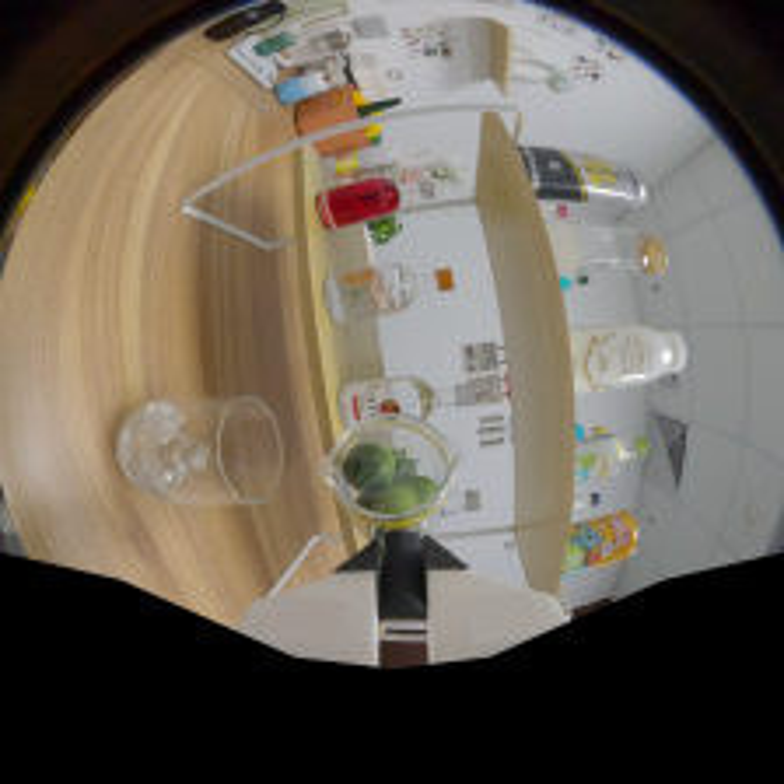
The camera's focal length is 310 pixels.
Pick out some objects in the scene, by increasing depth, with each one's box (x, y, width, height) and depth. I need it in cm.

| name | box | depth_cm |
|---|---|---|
| clear glass with ice | [116, 396, 168, 108] | 12.8 |
| white bottle | [570, 326, 116, 66] | 18.2 |
| orange beverage can | [564, 511, 73, 63] | 20.7 |
| red bottle | [315, 178, 84, 50] | 21.0 |
| clear liquor bottle | [322, 262, 133, 60] | 21.1 |
| wooden shelf | [476, 112, 98, 483] | 21.8 |
| clear liquor bottle | [340, 374, 164, 53] | 21.9 |
| wooden shelf | [294, 147, 91, 406] | 23.9 |

